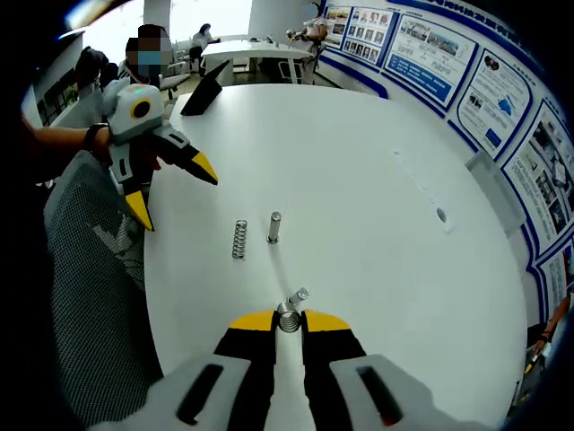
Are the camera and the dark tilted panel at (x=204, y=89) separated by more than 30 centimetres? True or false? true
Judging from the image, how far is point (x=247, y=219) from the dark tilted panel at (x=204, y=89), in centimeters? 44.0
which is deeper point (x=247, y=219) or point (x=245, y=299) point (x=247, y=219)
